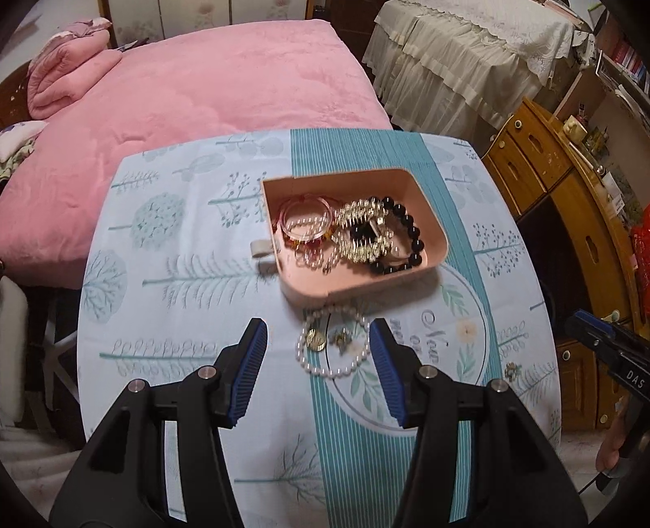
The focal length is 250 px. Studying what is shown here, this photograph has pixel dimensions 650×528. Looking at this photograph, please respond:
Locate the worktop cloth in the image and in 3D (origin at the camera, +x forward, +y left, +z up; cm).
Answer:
(432, 338), at (24.8, -11.7, -8.1)

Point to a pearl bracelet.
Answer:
(334, 341)

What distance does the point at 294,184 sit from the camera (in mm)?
260

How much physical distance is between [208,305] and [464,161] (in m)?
0.463

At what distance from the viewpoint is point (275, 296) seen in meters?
0.248

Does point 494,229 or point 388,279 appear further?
point 494,229

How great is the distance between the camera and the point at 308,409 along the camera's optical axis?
207 mm

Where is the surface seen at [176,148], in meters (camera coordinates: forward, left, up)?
(0.319, 0.236, 0.182)

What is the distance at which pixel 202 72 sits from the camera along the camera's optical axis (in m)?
0.666

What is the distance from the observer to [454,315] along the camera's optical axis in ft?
0.856

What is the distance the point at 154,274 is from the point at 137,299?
1.43 inches

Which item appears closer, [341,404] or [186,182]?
[341,404]

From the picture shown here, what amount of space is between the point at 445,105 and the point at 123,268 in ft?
4.332

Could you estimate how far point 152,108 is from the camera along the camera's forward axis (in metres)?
0.554

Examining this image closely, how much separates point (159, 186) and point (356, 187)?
0.887 feet

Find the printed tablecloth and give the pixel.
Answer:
(169, 284)

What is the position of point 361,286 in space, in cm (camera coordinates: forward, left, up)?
(21.6, -3.1, -1.9)

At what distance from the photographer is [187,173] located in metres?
0.300

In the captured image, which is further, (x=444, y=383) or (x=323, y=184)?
(x=323, y=184)

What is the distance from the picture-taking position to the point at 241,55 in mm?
744
